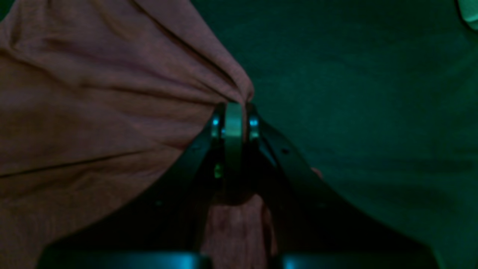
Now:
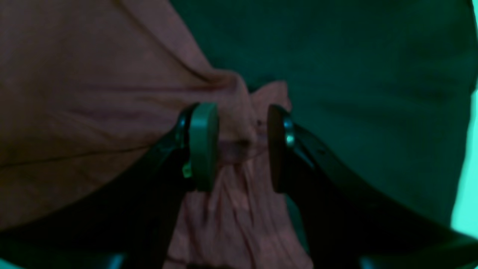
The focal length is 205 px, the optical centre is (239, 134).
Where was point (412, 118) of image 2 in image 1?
[451, 193]
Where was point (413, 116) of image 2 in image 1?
[451, 190]
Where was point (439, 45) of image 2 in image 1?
[474, 110]
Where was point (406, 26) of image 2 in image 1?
[433, 96]
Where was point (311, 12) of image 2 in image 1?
[326, 94]
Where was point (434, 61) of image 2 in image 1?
[470, 129]
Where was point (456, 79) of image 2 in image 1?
out of view
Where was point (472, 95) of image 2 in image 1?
out of view
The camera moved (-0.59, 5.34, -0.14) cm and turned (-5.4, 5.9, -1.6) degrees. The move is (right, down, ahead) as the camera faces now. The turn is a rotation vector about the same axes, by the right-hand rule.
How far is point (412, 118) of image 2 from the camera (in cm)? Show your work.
In image 1: (451, 193)
Lens distortion: small
Without the rotation = (451, 193) rotated by (5.4, -5.9, 1.6) degrees = (406, 173)
Disparity in y = 173 - 118 = 55 px
Pixels from centre = 173 - 134 = 39 px
Depth = (focal length * move down - pixels from centre * move ahead) / disparity = (205 * 5.34 - 39 * (-0.14)) / 55 = (1094.7 - (-5.46)) / 55 = 1100.16 / 55 = 20.0 cm
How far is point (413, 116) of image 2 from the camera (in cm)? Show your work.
In image 1: (451, 190)
Lens distortion: small
Without the rotation = (451, 190) rotated by (5.4, -5.9, 1.6) degrees = (407, 171)
Disparity in y = 171 - 116 = 55 px
Pixels from centre = 171 - 134 = 37 px
Depth = (focal length * move down - pixels from centre * move ahead) / disparity = (205 * 5.34 - 37 * (-0.14)) / 55 = (1094.7 - (-5.18)) / 55 = 1099.88 / 55 = 20.0 cm
